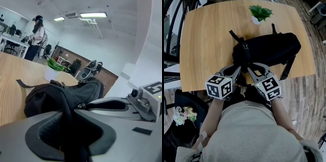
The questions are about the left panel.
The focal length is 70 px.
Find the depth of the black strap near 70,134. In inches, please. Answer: I'd say 4.0 in.
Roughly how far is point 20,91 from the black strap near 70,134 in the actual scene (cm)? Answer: Best guess: 25.8 cm.
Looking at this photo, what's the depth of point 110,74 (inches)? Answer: Around 119.1 in.
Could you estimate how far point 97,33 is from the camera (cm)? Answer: The depth is 299.2 cm.
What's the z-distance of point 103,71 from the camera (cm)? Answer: Point 103,71 sits about 317.3 cm away.
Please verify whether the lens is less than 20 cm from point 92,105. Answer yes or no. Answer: Yes.
